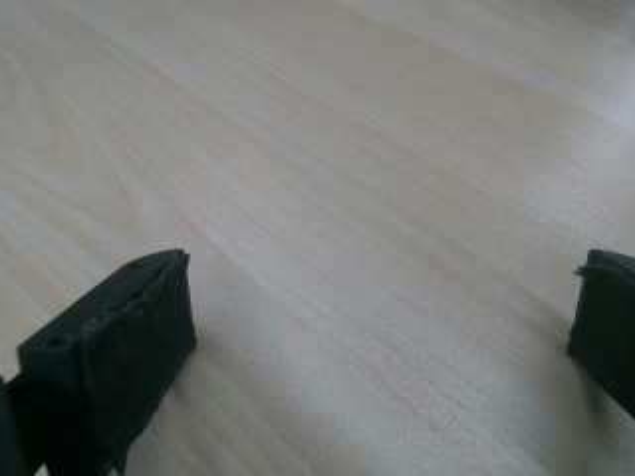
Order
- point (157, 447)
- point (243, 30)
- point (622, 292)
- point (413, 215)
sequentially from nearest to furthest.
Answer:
point (622, 292), point (157, 447), point (413, 215), point (243, 30)

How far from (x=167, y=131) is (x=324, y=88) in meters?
0.056

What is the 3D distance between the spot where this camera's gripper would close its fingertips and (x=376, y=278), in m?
0.004

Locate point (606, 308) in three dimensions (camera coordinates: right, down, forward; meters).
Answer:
(0.050, 0.012, 0.072)

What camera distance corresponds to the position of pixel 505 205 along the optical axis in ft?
0.399

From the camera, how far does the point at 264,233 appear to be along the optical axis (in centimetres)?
12.0

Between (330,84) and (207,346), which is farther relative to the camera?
(330,84)

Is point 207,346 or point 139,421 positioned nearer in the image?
point 139,421

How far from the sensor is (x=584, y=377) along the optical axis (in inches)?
3.69

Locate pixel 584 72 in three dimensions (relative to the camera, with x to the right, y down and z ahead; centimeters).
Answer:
(10.0, -6.2, 15.4)

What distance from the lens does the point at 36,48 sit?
0.174m

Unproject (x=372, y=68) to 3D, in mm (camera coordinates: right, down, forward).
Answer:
(21, -63, 159)

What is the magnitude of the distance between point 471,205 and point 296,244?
5.1 cm

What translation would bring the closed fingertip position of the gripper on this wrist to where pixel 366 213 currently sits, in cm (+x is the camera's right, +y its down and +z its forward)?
(-0.1, -1.3, 1.0)

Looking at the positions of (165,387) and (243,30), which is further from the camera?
(243,30)

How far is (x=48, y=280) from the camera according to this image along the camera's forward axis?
4.50 inches

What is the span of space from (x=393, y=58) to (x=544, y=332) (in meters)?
0.113

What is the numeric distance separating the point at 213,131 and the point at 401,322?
0.286ft

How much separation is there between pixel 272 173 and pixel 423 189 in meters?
0.045

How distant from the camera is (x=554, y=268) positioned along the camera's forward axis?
4.31 inches

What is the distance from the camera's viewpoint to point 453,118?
143 millimetres

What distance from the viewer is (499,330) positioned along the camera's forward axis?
10.1cm

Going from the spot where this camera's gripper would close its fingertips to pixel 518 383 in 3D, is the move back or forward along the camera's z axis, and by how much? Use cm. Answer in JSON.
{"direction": "back", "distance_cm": 1.8}

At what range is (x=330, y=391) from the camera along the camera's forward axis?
0.312ft

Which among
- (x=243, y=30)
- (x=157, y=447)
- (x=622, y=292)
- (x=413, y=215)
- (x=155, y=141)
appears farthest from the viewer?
(x=243, y=30)

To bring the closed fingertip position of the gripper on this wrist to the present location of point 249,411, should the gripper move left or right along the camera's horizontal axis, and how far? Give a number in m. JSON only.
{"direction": "left", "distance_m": 0.030}
